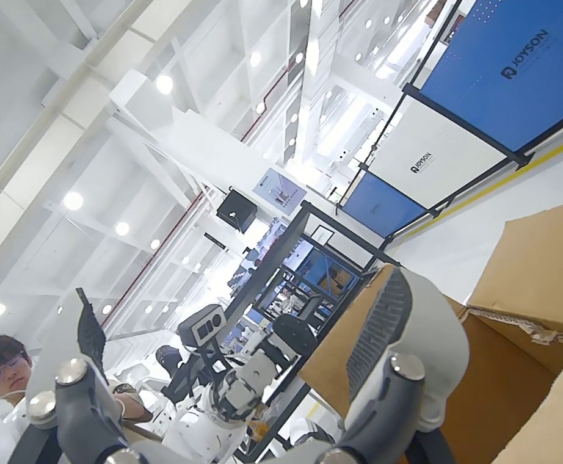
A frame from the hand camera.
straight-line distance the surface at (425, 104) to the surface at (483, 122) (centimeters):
46
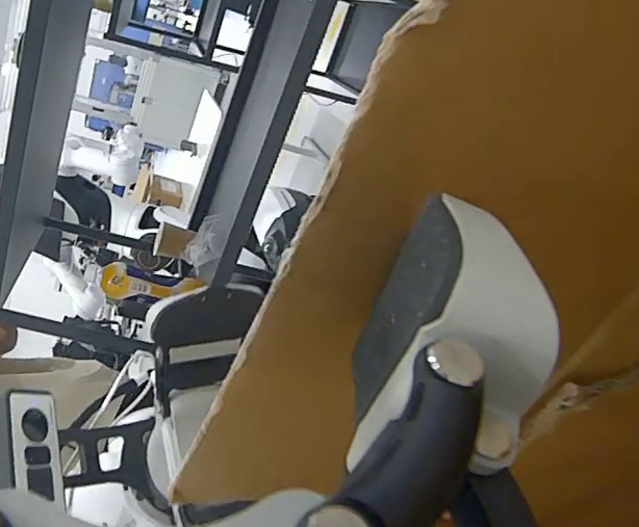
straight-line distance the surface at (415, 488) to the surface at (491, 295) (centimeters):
3
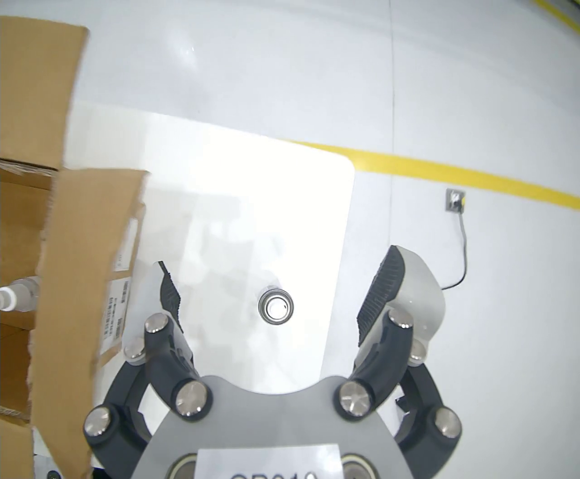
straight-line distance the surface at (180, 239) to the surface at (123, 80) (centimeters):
100
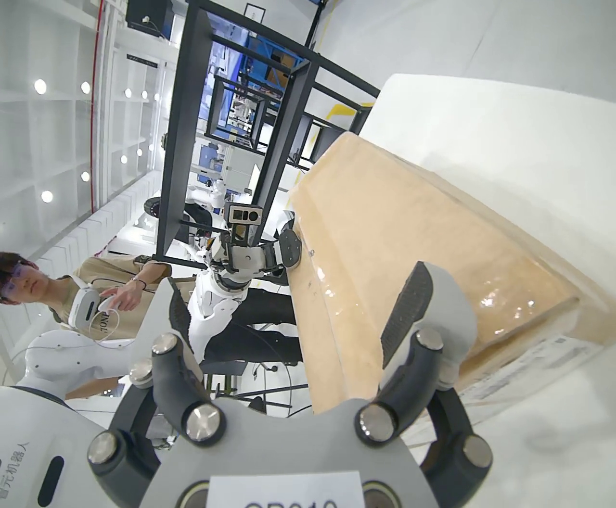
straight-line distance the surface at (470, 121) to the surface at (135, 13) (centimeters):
386
